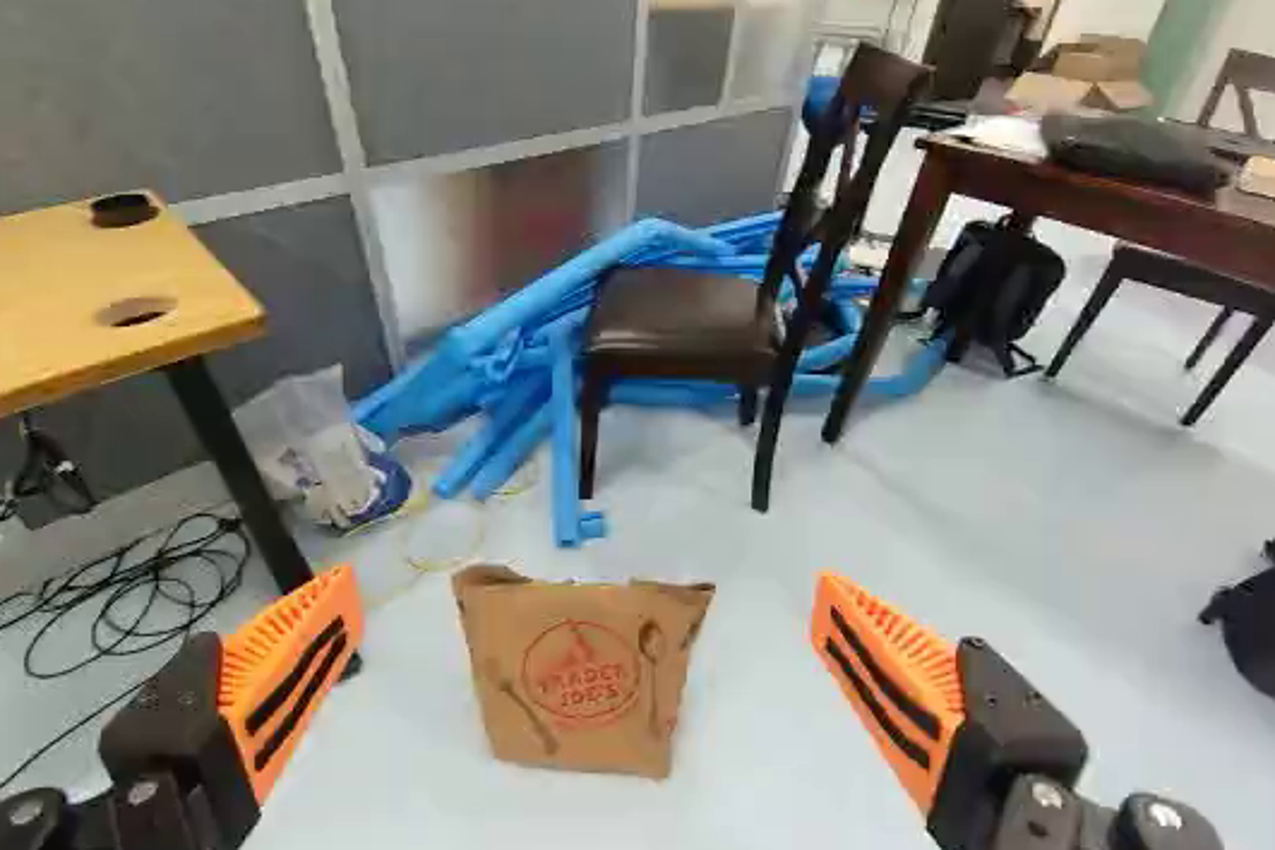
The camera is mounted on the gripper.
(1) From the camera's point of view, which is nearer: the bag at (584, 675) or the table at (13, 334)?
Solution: The table.
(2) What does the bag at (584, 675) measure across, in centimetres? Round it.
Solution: 33 centimetres.
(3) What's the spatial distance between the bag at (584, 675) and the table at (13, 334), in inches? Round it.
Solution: 32 inches.
